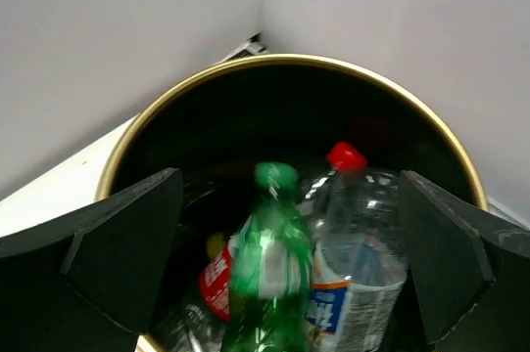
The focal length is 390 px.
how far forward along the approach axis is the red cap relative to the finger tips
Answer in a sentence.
Along the gripper's pointing direction, the red cap lies ahead of the fingertips by 11 centimetres.
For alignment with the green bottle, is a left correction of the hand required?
Yes.
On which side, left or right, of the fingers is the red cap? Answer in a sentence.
With the gripper as reference, the red cap sits to the right.
